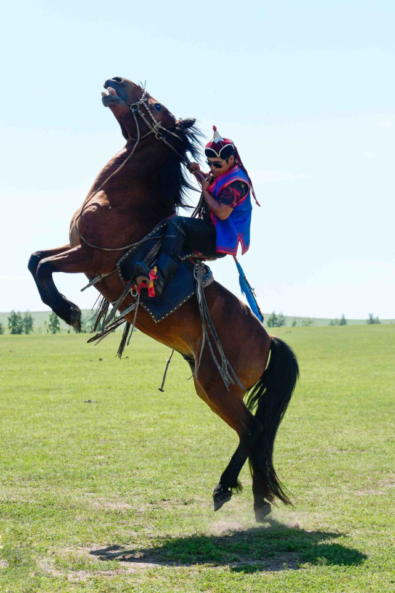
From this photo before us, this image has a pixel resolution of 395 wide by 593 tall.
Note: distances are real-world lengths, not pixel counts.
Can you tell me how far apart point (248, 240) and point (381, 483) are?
142 inches

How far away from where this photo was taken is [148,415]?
22547 millimetres

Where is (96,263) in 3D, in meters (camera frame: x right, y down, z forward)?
(-0.85, -0.28, 10.83)

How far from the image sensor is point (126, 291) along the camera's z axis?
10.8m

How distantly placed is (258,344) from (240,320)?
34 cm

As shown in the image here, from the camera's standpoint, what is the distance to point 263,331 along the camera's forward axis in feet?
39.4

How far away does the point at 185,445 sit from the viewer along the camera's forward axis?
1745 cm

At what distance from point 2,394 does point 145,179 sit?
16124 millimetres

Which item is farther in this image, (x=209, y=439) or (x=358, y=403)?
(x=358, y=403)

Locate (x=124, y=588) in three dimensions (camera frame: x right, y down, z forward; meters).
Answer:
(-0.44, 1.75, 7.75)

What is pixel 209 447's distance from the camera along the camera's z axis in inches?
674

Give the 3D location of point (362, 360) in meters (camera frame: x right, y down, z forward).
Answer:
(5.16, 2.00, 40.59)

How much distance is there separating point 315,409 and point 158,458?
8.56 metres

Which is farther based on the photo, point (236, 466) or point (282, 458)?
point (282, 458)

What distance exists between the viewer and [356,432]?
19844 millimetres

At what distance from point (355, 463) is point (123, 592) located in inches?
323

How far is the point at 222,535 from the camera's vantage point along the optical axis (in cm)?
1030

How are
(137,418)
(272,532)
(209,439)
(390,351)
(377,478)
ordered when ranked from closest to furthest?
(272,532)
(377,478)
(209,439)
(137,418)
(390,351)

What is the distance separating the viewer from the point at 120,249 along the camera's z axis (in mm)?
10891

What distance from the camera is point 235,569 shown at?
8508 mm

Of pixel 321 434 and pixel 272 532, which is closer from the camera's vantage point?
pixel 272 532

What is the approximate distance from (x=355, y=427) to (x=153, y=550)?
1161cm

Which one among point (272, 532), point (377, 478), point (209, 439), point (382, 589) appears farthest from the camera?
point (209, 439)
